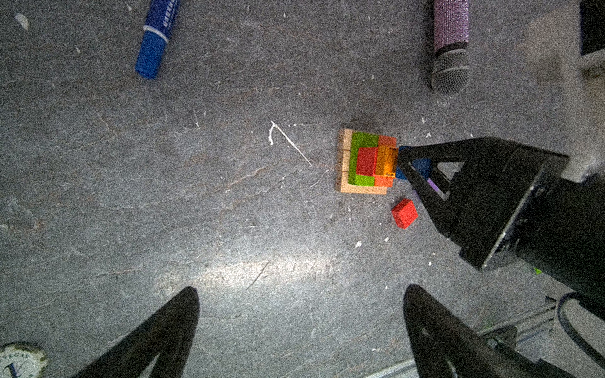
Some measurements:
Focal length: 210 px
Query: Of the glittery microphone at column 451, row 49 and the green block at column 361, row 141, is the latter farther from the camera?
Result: no
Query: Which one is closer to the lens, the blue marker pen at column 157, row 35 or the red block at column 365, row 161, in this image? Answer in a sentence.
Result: Between the blue marker pen at column 157, row 35 and the red block at column 365, row 161, the one that comes first in depth is the blue marker pen.
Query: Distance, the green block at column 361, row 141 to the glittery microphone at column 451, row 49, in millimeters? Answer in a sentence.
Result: The 3D distance between the green block at column 361, row 141 and the glittery microphone at column 451, row 49 comes to 189 millimetres.
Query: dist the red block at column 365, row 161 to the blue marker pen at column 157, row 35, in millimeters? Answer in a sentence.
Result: From the red block at column 365, row 161 to the blue marker pen at column 157, row 35 it is 224 millimetres.
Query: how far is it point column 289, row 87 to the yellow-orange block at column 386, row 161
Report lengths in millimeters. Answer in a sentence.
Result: The actual distance between point column 289, row 87 and the yellow-orange block at column 386, row 161 is close to 132 millimetres.
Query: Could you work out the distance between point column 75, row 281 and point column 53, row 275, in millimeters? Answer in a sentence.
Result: The distance of point column 75, row 281 from point column 53, row 275 is about 16 millimetres.
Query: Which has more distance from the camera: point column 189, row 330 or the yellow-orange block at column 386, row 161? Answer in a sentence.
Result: Of the yellow-orange block at column 386, row 161 and point column 189, row 330, the more distant from the viewpoint is the yellow-orange block at column 386, row 161.
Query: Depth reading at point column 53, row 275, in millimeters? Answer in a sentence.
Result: From the lens, point column 53, row 275 is about 178 millimetres away.
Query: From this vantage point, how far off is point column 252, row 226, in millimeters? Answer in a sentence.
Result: Point column 252, row 226 appears at a camera distance of 239 millimetres.
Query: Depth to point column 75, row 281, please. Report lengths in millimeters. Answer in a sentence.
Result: Seen from the camera, point column 75, row 281 lies at a depth of 184 millimetres.
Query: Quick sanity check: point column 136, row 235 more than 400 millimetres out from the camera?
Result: no
